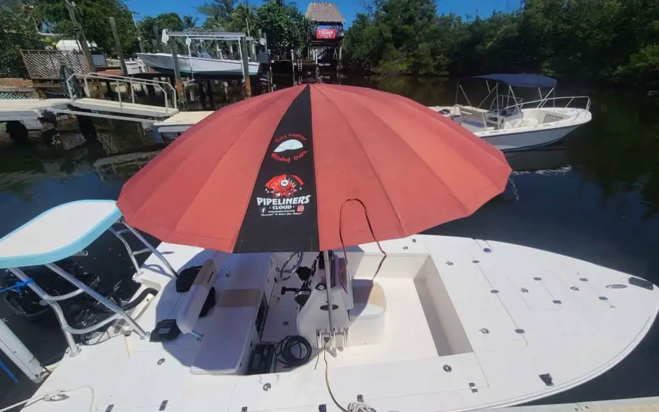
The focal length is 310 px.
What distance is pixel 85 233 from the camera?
85.3 inches

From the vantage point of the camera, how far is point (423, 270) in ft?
11.5

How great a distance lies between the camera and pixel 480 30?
115ft

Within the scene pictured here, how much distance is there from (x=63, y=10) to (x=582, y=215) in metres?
35.3

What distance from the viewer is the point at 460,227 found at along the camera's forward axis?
7215mm

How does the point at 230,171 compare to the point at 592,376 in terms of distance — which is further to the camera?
the point at 592,376

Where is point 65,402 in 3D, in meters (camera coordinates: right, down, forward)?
(-1.77, 1.32, 2.09)

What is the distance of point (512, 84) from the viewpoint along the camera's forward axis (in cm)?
1039

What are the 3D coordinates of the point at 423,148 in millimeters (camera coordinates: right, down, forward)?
(502, -309, 1660)

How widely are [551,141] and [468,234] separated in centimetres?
722

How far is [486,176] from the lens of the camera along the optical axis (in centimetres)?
171

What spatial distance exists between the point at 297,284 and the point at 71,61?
2316 cm

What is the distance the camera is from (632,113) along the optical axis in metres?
16.7

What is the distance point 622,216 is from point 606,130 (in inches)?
358

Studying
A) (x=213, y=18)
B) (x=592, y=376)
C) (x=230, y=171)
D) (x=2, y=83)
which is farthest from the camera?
(x=213, y=18)

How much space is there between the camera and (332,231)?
1342 millimetres

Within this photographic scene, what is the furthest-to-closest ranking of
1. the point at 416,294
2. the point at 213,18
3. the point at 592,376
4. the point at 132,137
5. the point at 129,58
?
the point at 213,18, the point at 129,58, the point at 132,137, the point at 416,294, the point at 592,376

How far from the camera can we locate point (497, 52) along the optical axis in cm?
3306

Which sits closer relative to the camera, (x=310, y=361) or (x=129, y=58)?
(x=310, y=361)

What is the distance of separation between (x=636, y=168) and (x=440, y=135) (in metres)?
12.4

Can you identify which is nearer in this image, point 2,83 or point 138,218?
point 138,218

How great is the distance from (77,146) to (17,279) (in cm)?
1172

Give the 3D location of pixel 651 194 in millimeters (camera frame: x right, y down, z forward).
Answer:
(8713, -313, 8422)
